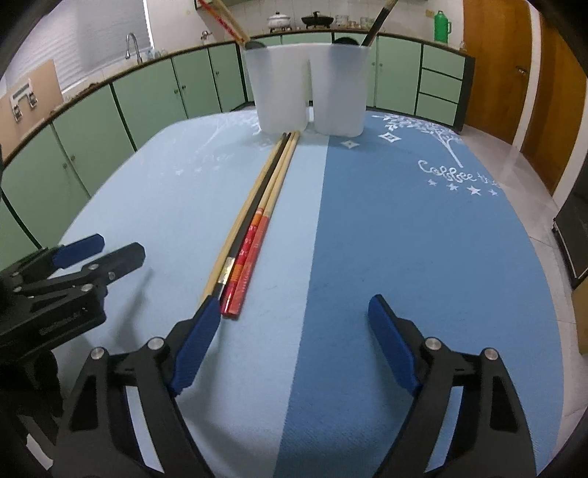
Is the spot at pixel column 240, row 242 less than 30 centimeters away from where the picture was taken? (yes/no)
yes

In terms of depth, which comes first from the camera: the spot at pixel column 237, row 268 or the spot at pixel column 426, row 102?
the spot at pixel column 237, row 268

Is it the spot at pixel column 201, row 268 or the spot at pixel column 342, row 356 that's closer to the camera?
the spot at pixel column 342, row 356

How far are the spot at pixel column 240, row 242 and the spot at pixel column 342, row 356 from each other (cm)?
around 10.1 centimeters

In this picture, how far from the camera is the spot at pixel column 104, row 291 (cm)?
around 9.7 centimeters

